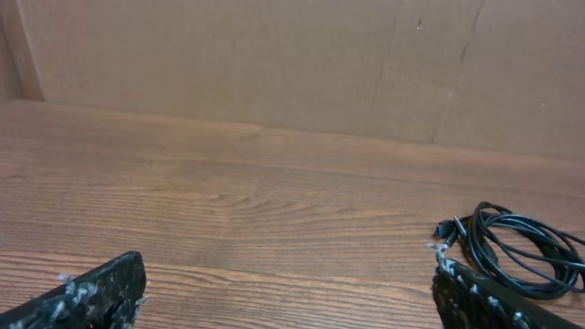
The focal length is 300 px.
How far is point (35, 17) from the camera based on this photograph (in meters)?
0.539

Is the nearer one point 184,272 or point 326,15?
point 184,272

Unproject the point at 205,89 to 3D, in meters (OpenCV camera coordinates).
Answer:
(-0.177, -0.152, 0.595)

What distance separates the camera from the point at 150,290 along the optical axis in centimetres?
27.0

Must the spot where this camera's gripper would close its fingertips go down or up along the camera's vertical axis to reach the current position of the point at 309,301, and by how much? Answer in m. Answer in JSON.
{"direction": "down", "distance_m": 0.094}

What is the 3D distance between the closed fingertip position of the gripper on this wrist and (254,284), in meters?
0.212

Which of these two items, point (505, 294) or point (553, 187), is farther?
point (553, 187)

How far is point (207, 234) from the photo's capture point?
33.9 centimetres

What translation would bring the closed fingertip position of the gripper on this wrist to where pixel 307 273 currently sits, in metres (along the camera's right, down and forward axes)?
(0.016, 0.078, 0.211)

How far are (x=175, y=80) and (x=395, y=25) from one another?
0.430 meters

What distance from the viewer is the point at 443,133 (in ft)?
2.077

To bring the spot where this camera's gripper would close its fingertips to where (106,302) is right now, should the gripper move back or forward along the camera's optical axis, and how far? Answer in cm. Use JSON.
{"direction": "back", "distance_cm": 1.8}

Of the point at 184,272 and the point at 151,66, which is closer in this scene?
the point at 184,272

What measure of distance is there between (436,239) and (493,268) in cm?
6.6

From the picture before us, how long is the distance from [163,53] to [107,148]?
0.212 metres

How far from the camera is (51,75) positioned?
0.588 meters

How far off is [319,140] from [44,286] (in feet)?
1.501

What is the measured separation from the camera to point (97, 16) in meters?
0.535

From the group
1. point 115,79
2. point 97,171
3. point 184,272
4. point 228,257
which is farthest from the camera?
point 115,79

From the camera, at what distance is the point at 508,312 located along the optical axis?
2.53 inches

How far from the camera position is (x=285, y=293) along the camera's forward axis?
0.283 metres

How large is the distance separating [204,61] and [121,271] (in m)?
0.552

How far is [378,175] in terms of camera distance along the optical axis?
498mm

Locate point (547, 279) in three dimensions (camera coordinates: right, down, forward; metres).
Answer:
(0.282, 0.127, 0.327)

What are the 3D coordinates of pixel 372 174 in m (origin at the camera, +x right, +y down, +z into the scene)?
(0.132, 0.015, 0.499)

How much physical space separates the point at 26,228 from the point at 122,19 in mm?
401

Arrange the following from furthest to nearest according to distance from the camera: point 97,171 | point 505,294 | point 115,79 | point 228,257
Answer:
1. point 115,79
2. point 97,171
3. point 228,257
4. point 505,294
